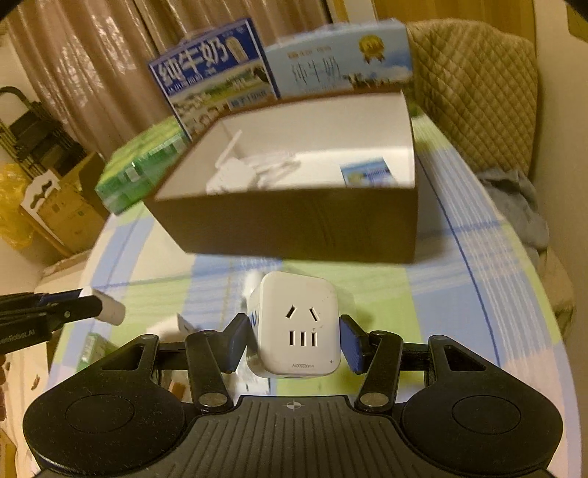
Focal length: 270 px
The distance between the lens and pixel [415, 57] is 421 millimetres.
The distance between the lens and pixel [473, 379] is 57 millimetres.
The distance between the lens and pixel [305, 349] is 127 millimetres.
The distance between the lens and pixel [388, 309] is 263 millimetres.
